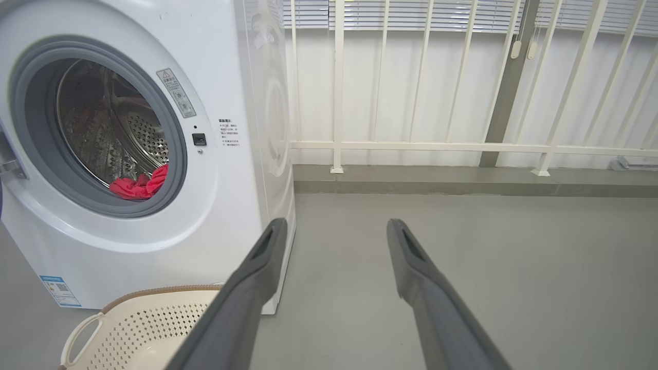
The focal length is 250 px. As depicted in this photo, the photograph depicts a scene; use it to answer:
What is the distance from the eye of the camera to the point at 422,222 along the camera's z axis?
3.285 ft

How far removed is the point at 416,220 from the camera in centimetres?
102.3

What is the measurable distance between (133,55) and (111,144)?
38.2 cm

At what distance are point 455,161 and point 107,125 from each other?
1528 millimetres

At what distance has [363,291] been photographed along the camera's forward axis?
2.294 ft

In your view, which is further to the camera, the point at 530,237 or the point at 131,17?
the point at 530,237

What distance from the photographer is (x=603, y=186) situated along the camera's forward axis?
3.764 ft

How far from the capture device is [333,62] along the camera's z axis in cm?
118.4

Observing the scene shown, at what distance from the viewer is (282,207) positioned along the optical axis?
703 mm

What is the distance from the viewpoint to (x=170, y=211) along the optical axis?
0.520 meters

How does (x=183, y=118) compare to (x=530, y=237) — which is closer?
(x=183, y=118)

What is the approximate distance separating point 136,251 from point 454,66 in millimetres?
1412

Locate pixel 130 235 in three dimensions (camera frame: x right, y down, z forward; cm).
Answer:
(-43.2, 11.2, 54.3)

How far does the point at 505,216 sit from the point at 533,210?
0.150 metres

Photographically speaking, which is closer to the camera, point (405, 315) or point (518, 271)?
point (405, 315)

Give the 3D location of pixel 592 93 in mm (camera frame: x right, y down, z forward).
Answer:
(1298, -445, 1167)

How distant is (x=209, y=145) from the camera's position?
0.458 m

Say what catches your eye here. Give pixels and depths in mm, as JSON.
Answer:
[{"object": "white railing", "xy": [411, 147], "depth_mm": 1274}]
